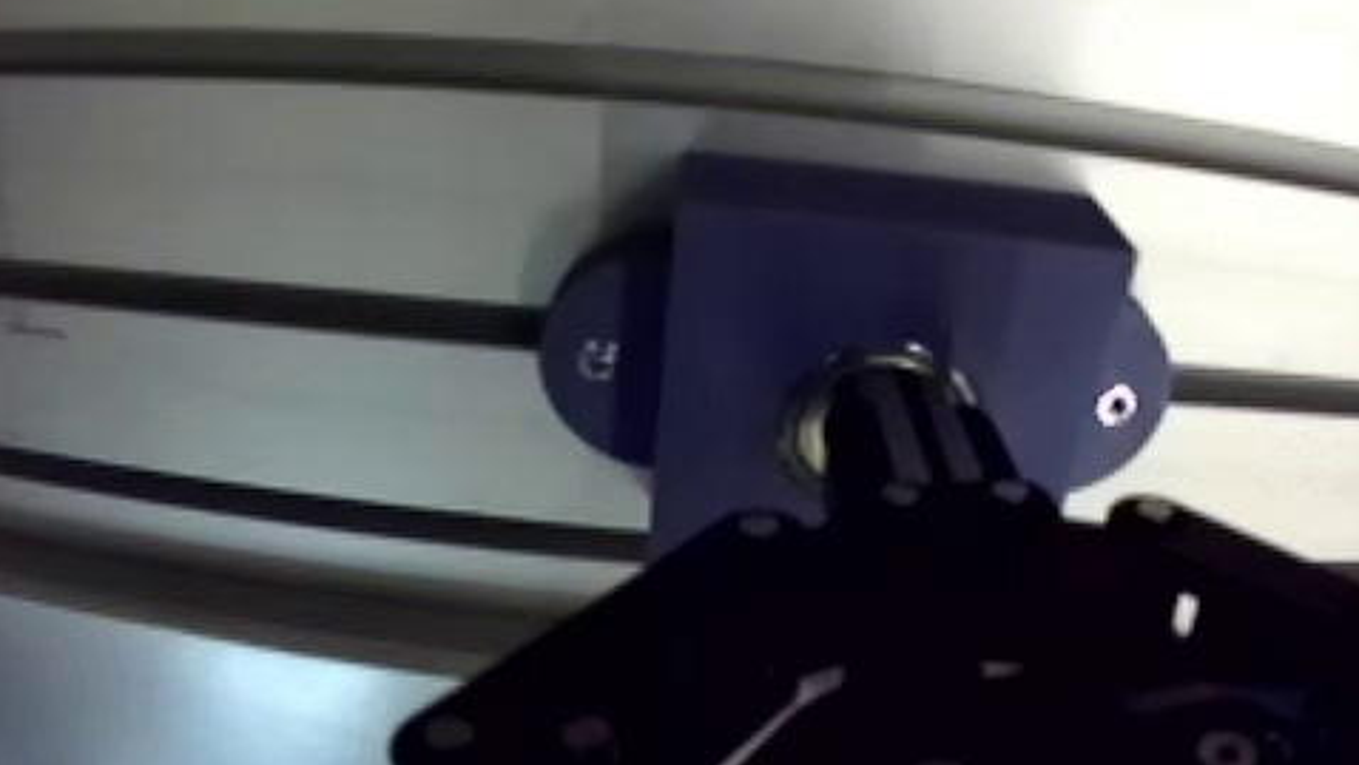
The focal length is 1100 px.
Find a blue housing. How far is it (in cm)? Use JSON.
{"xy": [891, 251], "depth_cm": 16.9}
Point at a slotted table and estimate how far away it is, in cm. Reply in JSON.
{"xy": [223, 172], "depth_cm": 18.8}
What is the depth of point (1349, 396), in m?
0.212
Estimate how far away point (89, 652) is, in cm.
23.0
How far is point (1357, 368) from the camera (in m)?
0.204
